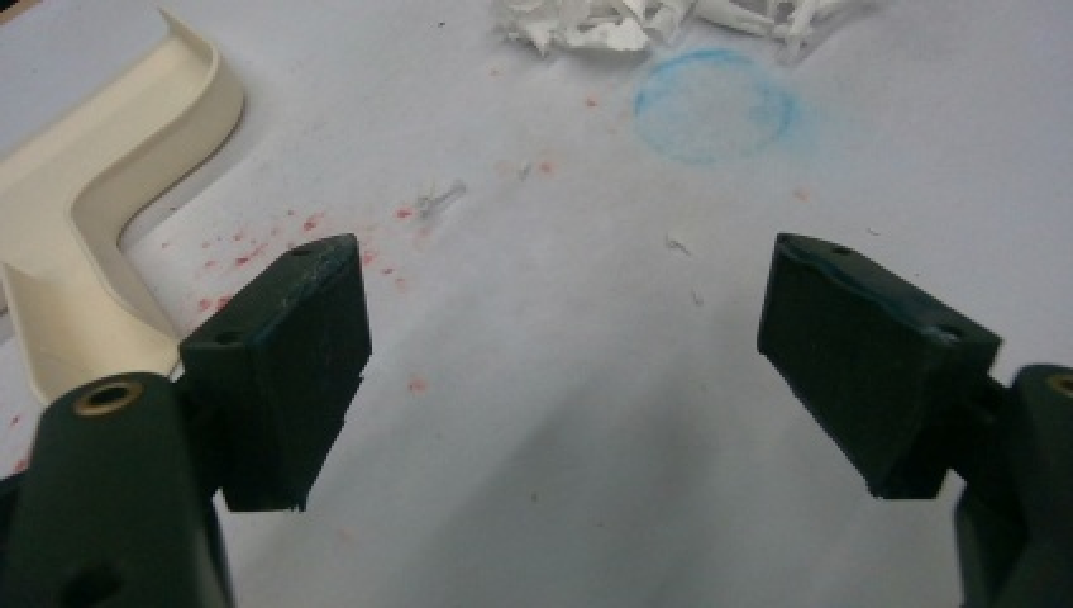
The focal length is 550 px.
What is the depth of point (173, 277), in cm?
17.7
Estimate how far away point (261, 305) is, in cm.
7.7
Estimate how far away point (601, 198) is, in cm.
15.4
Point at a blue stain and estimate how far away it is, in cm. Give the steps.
Pixel: (712, 110)
Edge pixels: (637, 120), (788, 91)
Size in pixels = sqrt((788 - 637)**2 + (120 - 91)**2) = 154 px
Physical size ~ 4.4 cm
Distance from the camera = focal length * physical size / size in pixels = 550 * 4.4 / 154 = 15.7 cm
